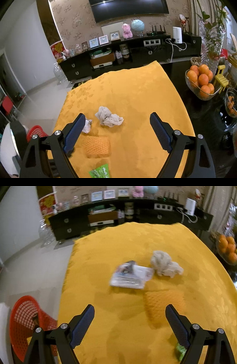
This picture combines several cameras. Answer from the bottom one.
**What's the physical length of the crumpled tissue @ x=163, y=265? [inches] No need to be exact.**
3 in

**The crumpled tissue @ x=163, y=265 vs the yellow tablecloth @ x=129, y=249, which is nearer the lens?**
the crumpled tissue

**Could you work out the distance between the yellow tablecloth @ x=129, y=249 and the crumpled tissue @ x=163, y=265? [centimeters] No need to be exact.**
13 cm

